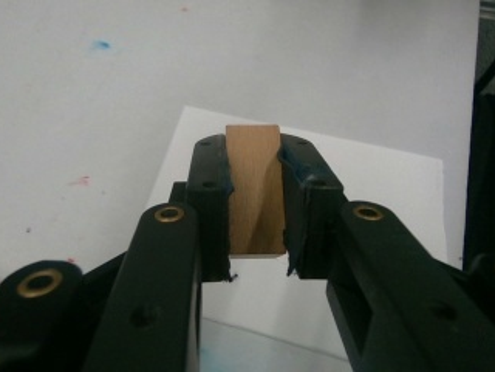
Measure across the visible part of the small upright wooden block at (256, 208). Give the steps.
Actual size ~ 4.0 cm
Endpoints: (253, 125), (258, 255)
Apparent size = sqrt((258 - 253)**2 + (255 - 125)**2) = 130 px
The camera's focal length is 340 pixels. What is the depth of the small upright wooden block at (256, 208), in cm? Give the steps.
Distance = focal length * actual size / apparent size = 340 * 4.0 / 130 = 10.5 cm
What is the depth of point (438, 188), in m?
0.17
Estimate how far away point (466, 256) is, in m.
0.16
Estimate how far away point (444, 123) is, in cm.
18.0
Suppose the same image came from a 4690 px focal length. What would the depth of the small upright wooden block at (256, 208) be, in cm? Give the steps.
Distance = focal length * actual size / apparent size = 4690 * 4.0 / 130 = 144.3 cm
